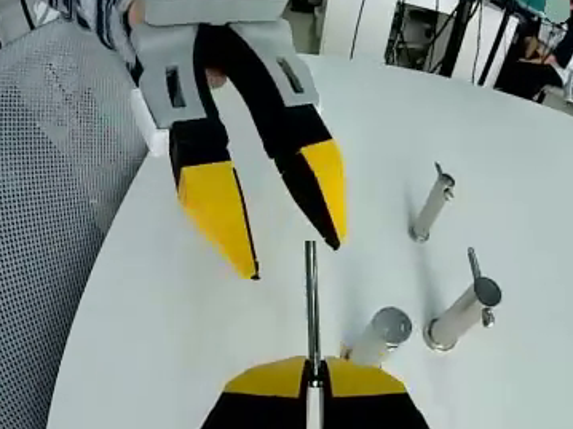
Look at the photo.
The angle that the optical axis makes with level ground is 49 deg.
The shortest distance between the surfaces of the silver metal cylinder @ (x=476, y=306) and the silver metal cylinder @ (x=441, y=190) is 5 centimetres.
